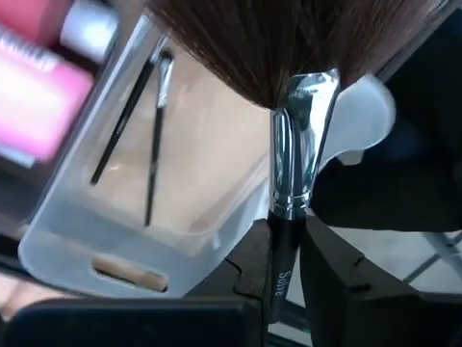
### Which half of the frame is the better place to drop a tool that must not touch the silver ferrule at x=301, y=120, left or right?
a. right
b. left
b. left

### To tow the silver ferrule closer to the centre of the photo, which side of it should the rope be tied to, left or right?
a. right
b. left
b. left

